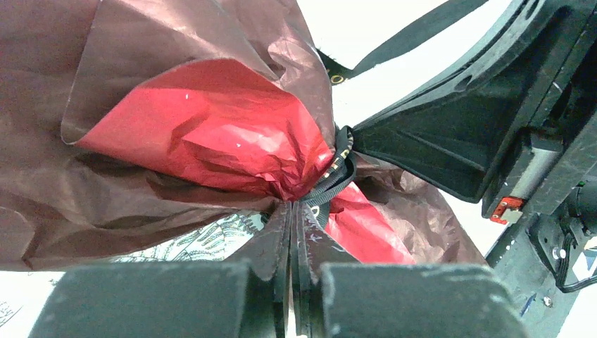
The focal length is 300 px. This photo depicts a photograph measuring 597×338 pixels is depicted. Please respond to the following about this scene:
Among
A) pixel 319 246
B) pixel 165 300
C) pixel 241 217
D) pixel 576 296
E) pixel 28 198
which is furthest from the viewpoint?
pixel 576 296

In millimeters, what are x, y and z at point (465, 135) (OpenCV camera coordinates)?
(82, -18, 150)

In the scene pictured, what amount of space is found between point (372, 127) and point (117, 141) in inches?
5.04

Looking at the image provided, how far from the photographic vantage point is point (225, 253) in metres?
0.199

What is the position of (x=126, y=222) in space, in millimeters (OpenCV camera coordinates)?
(-91, 26, 157)

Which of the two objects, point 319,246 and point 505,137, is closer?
point 319,246

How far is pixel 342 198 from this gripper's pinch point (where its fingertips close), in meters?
0.036

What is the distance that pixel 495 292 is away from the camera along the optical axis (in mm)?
31

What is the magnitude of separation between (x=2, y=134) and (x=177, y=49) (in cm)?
10.1

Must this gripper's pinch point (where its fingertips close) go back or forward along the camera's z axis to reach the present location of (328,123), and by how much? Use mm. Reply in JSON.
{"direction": "forward", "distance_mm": 25}

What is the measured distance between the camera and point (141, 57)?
5.37 inches

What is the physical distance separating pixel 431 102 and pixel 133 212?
0.155 m

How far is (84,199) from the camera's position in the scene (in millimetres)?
153

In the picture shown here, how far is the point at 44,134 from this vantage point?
15.4 cm

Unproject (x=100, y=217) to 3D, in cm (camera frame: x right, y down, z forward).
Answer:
(-10.2, 2.3, 15.3)

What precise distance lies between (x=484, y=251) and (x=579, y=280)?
135 millimetres

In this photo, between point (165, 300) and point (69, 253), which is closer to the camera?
point (165, 300)

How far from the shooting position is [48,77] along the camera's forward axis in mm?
158

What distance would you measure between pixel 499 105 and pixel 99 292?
153 mm

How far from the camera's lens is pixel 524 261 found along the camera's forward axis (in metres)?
0.322

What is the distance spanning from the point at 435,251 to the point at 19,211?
24.9 cm

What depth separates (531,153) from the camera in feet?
0.385

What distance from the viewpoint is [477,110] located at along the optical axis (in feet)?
0.451

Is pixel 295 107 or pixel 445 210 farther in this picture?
pixel 445 210

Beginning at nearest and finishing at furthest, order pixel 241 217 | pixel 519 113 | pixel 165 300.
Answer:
pixel 165 300 → pixel 519 113 → pixel 241 217

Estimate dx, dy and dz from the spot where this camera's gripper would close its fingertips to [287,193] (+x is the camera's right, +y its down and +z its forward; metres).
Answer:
(-0.004, -0.007, 0.009)

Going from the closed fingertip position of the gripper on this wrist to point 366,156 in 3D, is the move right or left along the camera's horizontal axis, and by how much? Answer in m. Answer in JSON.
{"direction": "right", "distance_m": 0.044}
